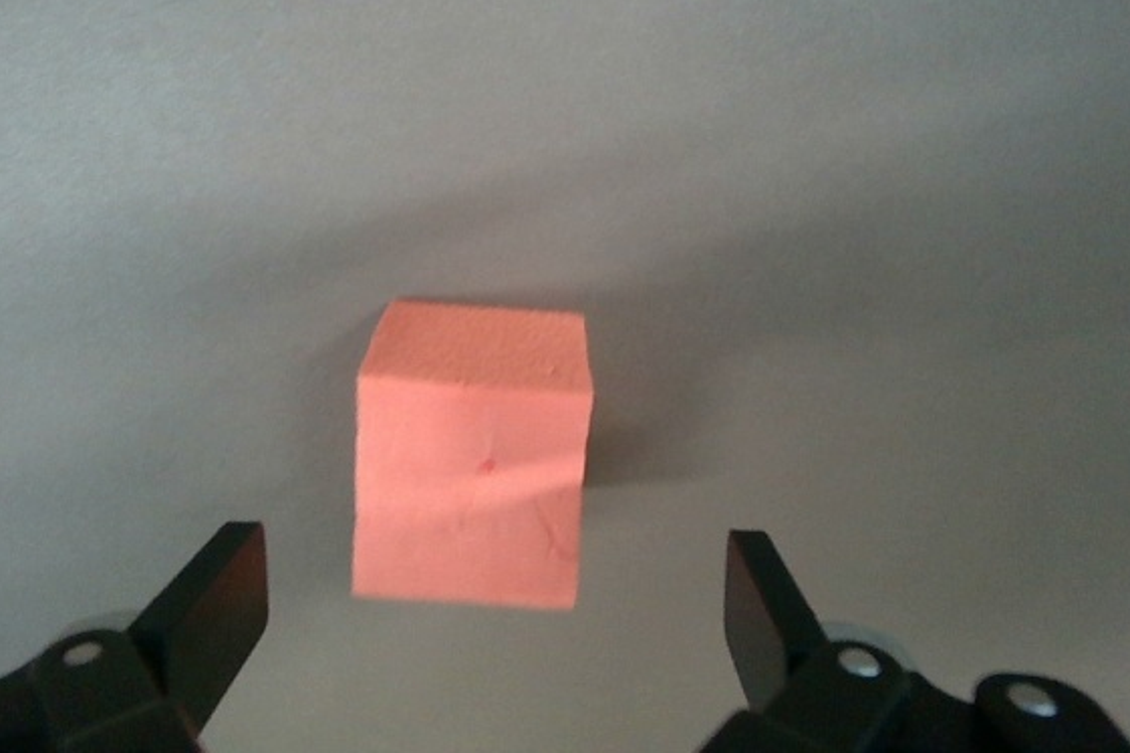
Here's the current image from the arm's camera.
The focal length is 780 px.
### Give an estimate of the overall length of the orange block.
3.2 inches.

